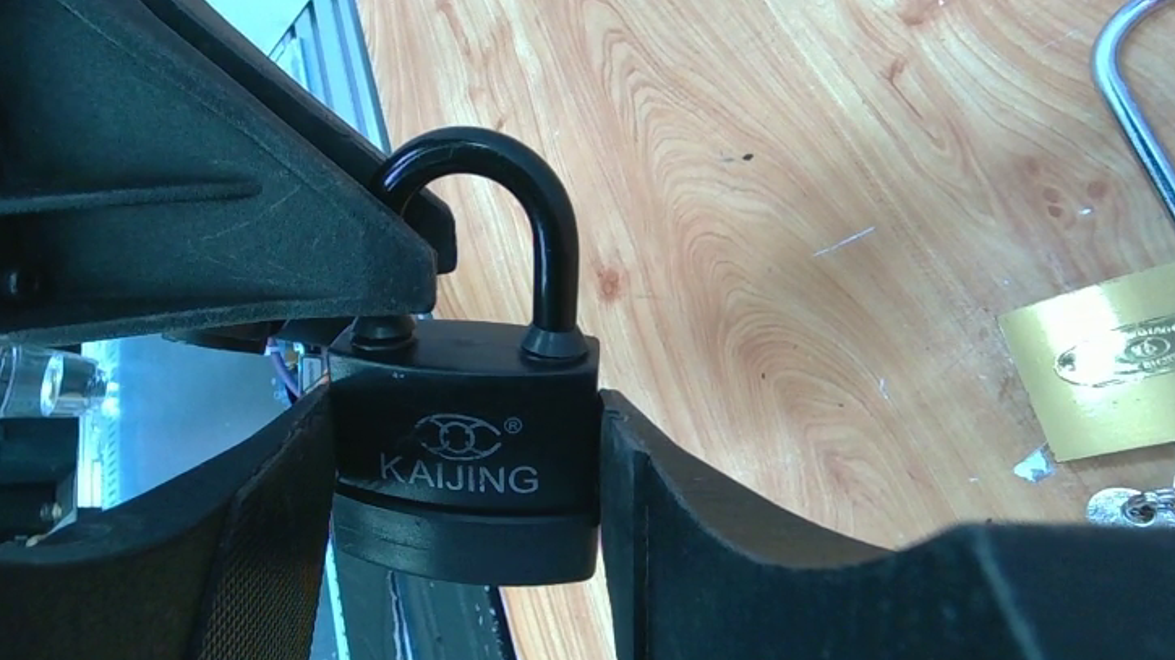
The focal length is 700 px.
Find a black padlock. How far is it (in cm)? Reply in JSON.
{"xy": [464, 394], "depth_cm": 12.7}
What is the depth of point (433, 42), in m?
0.465
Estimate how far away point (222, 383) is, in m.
0.579
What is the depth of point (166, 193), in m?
0.118
